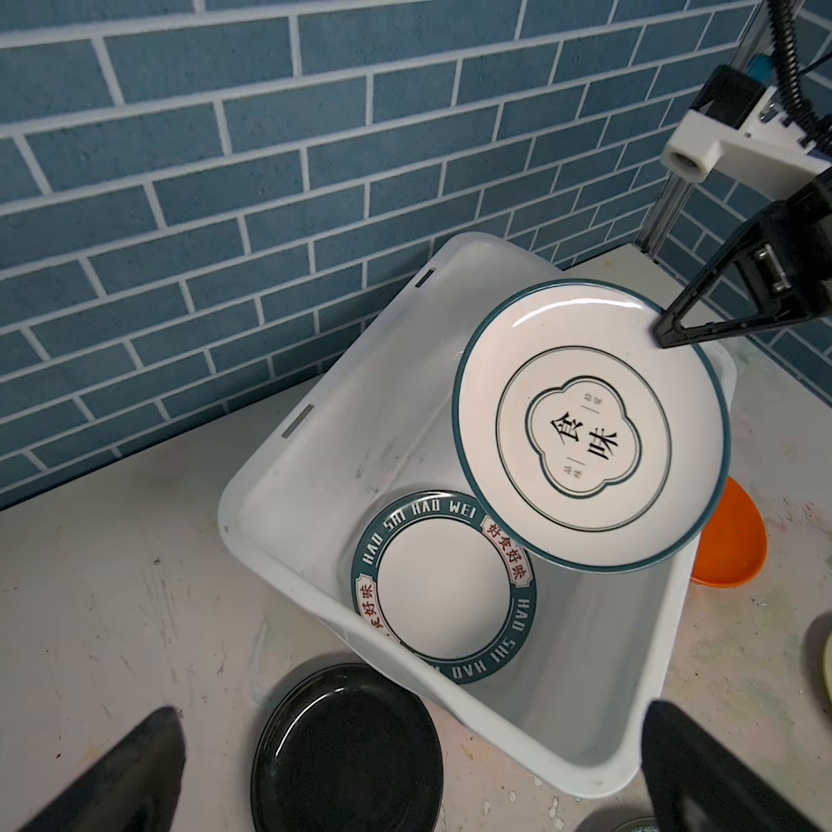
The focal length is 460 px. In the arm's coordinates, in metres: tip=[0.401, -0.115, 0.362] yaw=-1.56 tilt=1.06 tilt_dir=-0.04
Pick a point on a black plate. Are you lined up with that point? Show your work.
Black plate: pixel (349, 750)
Going straight down, the gripper lands at: (362, 778)
Error right in the image ~ -0.012 m
Error up in the image ~ 0.018 m
Image right, in the arm's axes = (cos(yaw), sin(yaw)) = (cos(-1.56), sin(-1.56)) = (0.011, -1.000)
Image up, in the arm's axes = (-sin(yaw), cos(yaw)) = (1.000, 0.011)
Move = error right * image right + error up * image up = -0.012 * (0.011, -1.000) + 0.018 * (1.000, 0.011) = (0.018, 0.012) m
New position = tip + move = (0.401, -0.115) + (0.018, 0.012) = (0.419, -0.103) m
Distance to move = sqrt(0.018**2 + 0.012**2) = 0.022 m
Lined up (within 0.02 m)? 0.022 >= 0.02, so no
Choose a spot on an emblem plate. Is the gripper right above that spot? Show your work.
Emblem plate: pixel (591, 424)
Going straight down, the gripper lands at: (362, 778)
Error right in the image ~ 0.135 m
Error up in the image ~ 0.174 m
Image right, in the arm's axes = (cos(yaw), sin(yaw)) = (cos(-1.56), sin(-1.56)) = (0.011, -1.000)
Image up, in the arm's axes = (-sin(yaw), cos(yaw)) = (1.000, 0.011)
Move = error right * image right + error up * image up = 0.135 * (0.011, -1.000) + 0.174 * (1.000, 0.011) = (0.175, -0.133) m
New position = tip + move = (0.401, -0.115) + (0.175, -0.133) = (0.576, -0.248) m
Distance to move = sqrt(0.175**2 + (-0.133)**2) = 0.220 m
Lined up (within 0.02 m)? 0.220 >= 0.02, so no
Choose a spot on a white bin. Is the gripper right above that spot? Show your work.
White bin: pixel (310, 462)
Going straight down, the gripper lands at: (362, 778)
Error right in the image ~ -0.057 m
Error up in the image ~ 0.206 m
Image right, in the arm's axes = (cos(yaw), sin(yaw)) = (cos(-1.56), sin(-1.56)) = (0.011, -1.000)
Image up, in the arm's axes = (-sin(yaw), cos(yaw)) = (1.000, 0.011)
Move = error right * image right + error up * image up = -0.057 * (0.011, -1.000) + 0.206 * (1.000, 0.011) = (0.205, 0.059) m
New position = tip + move = (0.401, -0.115) + (0.205, 0.059) = (0.606, -0.056) m
Distance to move = sqrt(0.205**2 + 0.059**2) = 0.213 m
Lined up (within 0.02 m)? 0.213 >= 0.02, so no
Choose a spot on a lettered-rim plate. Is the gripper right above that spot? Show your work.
Lettered-rim plate: pixel (442, 587)
Going straight down, the gripper lands at: (362, 778)
Error right in the image ~ 0.070 m
Error up in the image ~ 0.143 m
Image right, in the arm's axes = (cos(yaw), sin(yaw)) = (cos(-1.56), sin(-1.56)) = (0.011, -1.000)
Image up, in the arm's axes = (-sin(yaw), cos(yaw)) = (1.000, 0.011)
Move = error right * image right + error up * image up = 0.070 * (0.011, -1.000) + 0.143 * (1.000, 0.011) = (0.144, -0.068) m
New position = tip + move = (0.401, -0.115) + (0.144, -0.068) = (0.545, -0.183) m
Distance to move = sqrt(0.144**2 + (-0.068)**2) = 0.159 m
Lined up (within 0.02 m)? 0.159 >= 0.02, so no
